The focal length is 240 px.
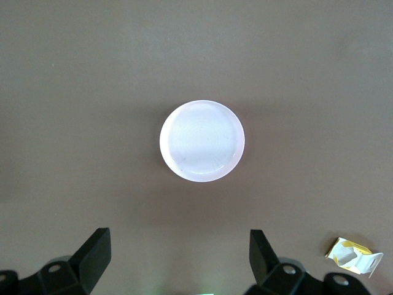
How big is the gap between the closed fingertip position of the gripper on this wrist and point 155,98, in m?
0.388

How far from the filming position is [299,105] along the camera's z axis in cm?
51.8

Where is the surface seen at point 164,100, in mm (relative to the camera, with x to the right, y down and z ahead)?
(-71, -102, 507)

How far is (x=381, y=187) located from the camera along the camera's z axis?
58.4 centimetres

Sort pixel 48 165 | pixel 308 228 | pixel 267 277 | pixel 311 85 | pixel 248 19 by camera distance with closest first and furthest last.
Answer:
pixel 267 277 < pixel 248 19 < pixel 311 85 < pixel 48 165 < pixel 308 228

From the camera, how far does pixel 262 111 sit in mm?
521

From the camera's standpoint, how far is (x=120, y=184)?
0.560 m

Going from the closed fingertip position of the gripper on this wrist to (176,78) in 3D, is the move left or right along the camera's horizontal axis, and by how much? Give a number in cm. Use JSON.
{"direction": "left", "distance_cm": 3.5}

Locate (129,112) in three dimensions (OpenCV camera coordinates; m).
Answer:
(-0.148, -0.077, 0.512)

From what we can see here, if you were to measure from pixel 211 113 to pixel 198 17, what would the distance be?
0.190 m

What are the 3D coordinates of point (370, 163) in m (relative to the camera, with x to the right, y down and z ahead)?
(0.413, 0.035, 0.564)

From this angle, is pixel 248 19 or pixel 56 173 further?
pixel 56 173

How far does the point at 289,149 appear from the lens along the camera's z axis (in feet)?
1.796

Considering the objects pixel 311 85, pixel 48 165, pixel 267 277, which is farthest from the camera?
pixel 48 165

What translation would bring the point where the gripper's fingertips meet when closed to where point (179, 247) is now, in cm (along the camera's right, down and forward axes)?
(-3.7, 19.8, 45.5)

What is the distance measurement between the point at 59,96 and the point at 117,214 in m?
0.301

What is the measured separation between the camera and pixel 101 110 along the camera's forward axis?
509mm

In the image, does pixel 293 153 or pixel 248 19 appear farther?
pixel 293 153

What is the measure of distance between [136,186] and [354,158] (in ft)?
1.716

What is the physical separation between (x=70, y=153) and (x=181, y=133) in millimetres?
255

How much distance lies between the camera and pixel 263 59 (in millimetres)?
489

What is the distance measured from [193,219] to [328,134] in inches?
14.88

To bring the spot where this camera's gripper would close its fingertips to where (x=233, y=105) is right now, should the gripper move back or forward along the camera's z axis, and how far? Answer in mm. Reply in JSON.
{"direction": "forward", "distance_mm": 350}

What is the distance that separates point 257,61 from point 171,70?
0.586 feet

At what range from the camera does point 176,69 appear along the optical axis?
489mm

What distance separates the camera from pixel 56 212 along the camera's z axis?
57.8 cm
